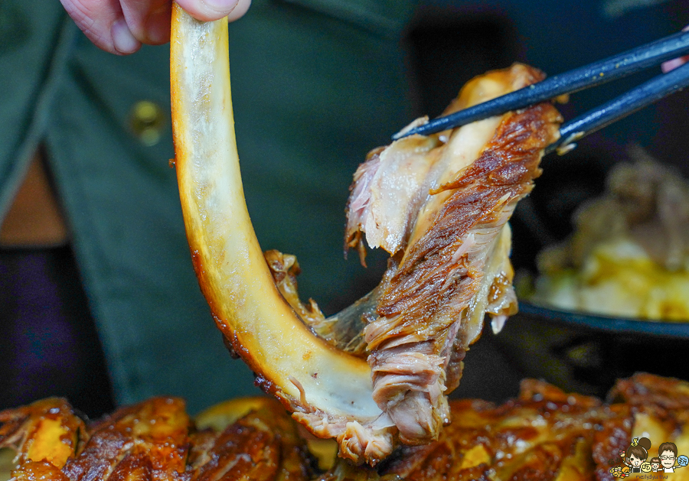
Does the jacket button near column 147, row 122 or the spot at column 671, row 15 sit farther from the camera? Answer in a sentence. As for the jacket button near column 147, row 122 and the spot at column 671, row 15, the farther away is the spot at column 671, row 15.
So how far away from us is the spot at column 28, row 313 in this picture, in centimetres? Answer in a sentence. Along the camera's viewing axis, the spot at column 28, row 313 is 27.5 cm out.
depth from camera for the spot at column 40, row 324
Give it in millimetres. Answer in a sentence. The distance between the lens and the spot at column 40, row 324 is 280 mm.
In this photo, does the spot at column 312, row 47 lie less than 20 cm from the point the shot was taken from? No.
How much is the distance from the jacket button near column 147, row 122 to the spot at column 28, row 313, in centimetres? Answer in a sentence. A straight line from the jacket button near column 147, row 122 to the spot at column 28, row 313 would be 8.8 cm long.
